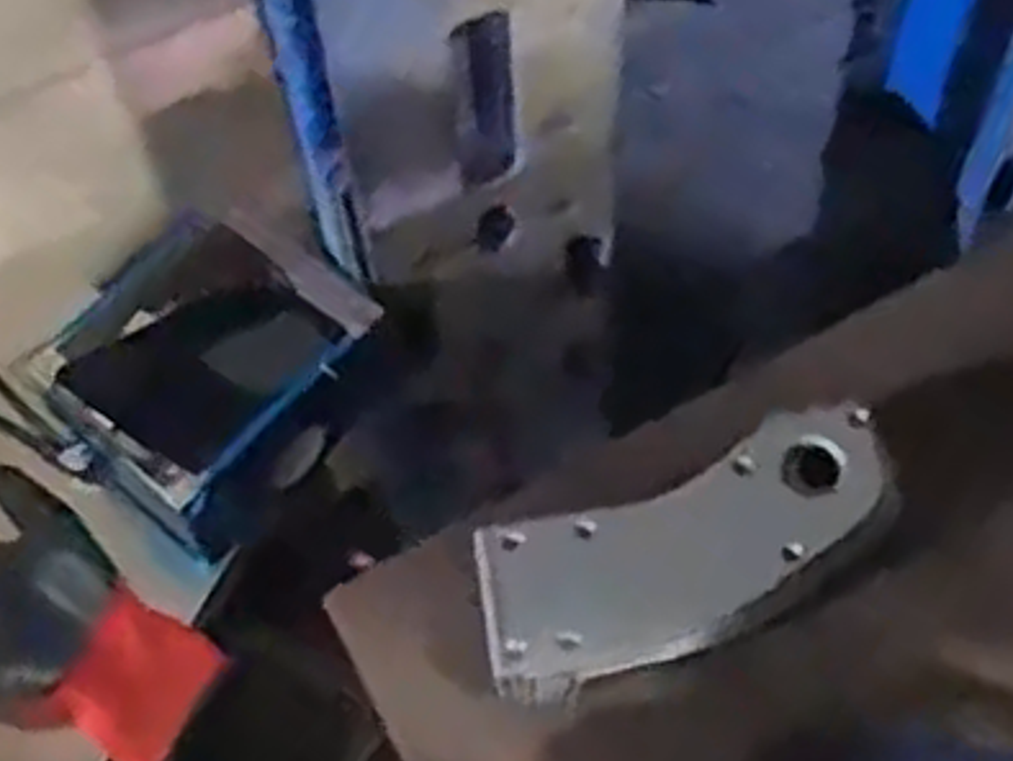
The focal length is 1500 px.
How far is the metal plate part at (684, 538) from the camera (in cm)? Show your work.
Edges: (483, 631), (892, 475)
True size ~ 18.0 cm
Apparent size = sqrt((892 - 483)**2 + (631 - 475)**2) = 438 px
Distance = focal length * true size / apparent size = 1500 * 18.0 / 438 = 61.6 cm
